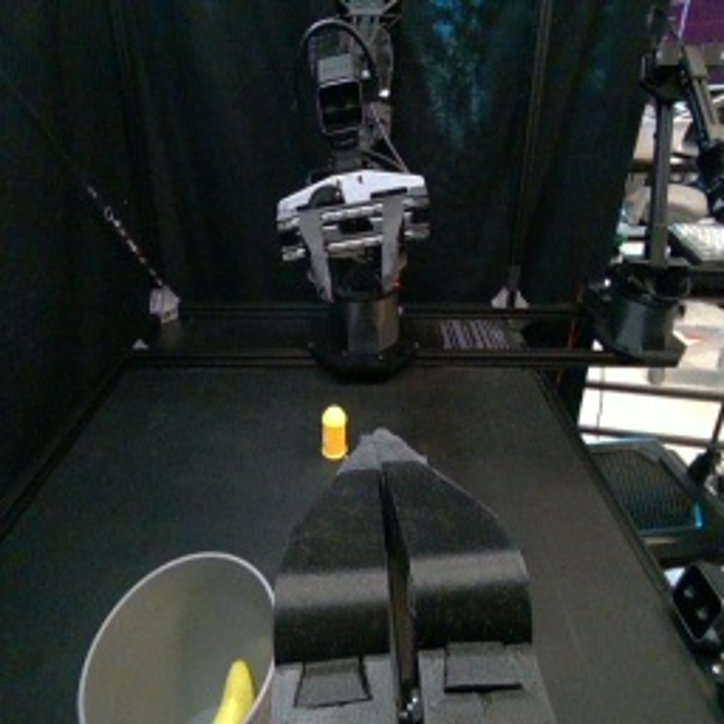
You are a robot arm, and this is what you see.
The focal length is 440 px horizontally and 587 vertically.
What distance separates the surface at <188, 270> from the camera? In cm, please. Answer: The surface at <188, 270> is at a depth of 101.5 centimeters.
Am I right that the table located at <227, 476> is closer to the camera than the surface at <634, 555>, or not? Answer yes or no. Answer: No
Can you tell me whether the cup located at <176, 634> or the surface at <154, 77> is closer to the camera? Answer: Of the cup located at <176, 634> and the surface at <154, 77>, the one in front from the camera's view is the cup located at <176, 634>.
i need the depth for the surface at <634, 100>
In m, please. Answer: The depth of the surface at <634, 100> is 0.863 meters.
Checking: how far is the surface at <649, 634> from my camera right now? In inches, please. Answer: The surface at <649, 634> appears at a camera distance of 17.0 inches.
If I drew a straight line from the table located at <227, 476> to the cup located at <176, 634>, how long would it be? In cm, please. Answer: The vector from the table located at <227, 476> to the cup located at <176, 634> has a length of 27.5 centimeters.
